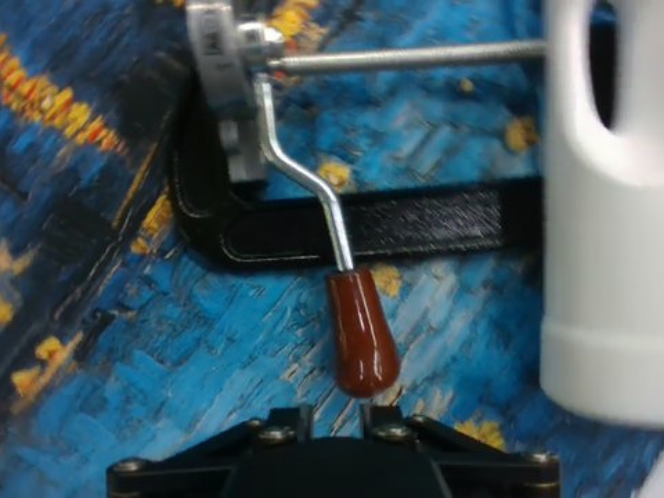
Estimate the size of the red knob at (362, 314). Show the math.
Actual span ≈ 7.3 cm
Edges: (358, 269), (370, 395)
Apparent span = sqrt((370 - 358)^2 + (395 - 269)^2) = 127 px
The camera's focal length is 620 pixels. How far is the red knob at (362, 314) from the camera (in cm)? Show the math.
Distance = focal length * actual span / apparent span = 620 * 7.3 / 127 = 35.6 cm
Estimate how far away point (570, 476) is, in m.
0.391
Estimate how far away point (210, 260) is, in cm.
39.3
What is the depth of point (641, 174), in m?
0.319
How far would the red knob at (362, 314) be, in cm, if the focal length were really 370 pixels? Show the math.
Distance = focal length * actual span / apparent span = 370 * 7.3 / 127 = 21.3 cm
